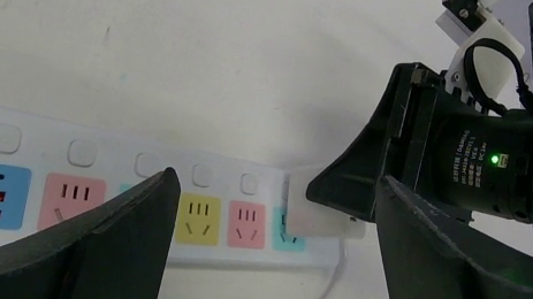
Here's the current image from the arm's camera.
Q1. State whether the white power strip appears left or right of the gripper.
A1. left

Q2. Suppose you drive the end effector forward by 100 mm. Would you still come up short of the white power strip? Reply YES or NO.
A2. NO

